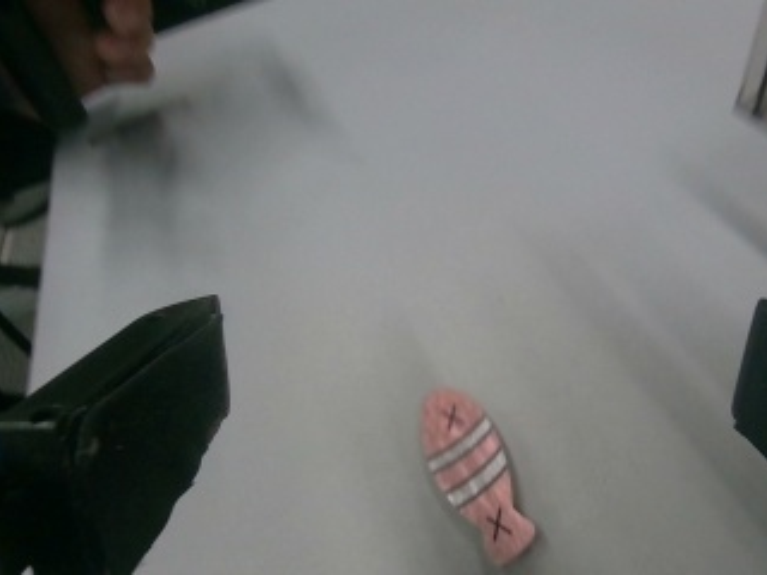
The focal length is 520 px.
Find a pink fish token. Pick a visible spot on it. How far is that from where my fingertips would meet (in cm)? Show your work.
Where the fingertips would meet: at (466, 327), depth ≈ 11.2 cm
Pink fish token: at (463, 449), depth ≈ 16.7 cm
Forward = object depth - fingertip depth = 16.7 - 11.2 = 5.5 cm
Right of the fingertips ≈ 0.4 cm
Down from the fingertips ≈ 4.3 cm
Total distance = sqrt(forward^2 + right^2 + down^2) = sqrt(5.5^2 + 0.4^2 + 4.3^2) = 7.0 cm
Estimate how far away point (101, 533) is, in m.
0.059
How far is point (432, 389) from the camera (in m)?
0.183
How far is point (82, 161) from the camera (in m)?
0.327
